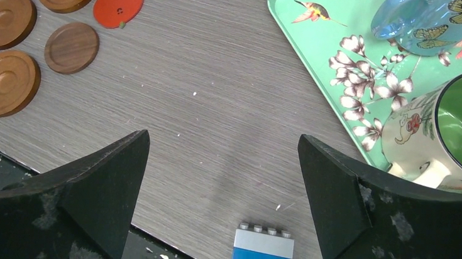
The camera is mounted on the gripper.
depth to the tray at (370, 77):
35.8 cm
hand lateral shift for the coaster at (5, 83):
Left 34.4 cm
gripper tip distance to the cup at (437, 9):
28.6 cm
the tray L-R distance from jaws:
Right 19.3 cm
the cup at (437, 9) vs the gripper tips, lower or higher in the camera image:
Higher
